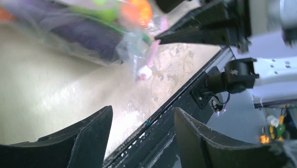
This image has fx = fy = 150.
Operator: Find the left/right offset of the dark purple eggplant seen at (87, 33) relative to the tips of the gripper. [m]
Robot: 0.086 to the left
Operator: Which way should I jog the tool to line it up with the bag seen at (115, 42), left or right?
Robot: left
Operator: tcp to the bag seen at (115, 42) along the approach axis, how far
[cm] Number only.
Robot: 13.1
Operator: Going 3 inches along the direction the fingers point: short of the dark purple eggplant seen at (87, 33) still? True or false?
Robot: true
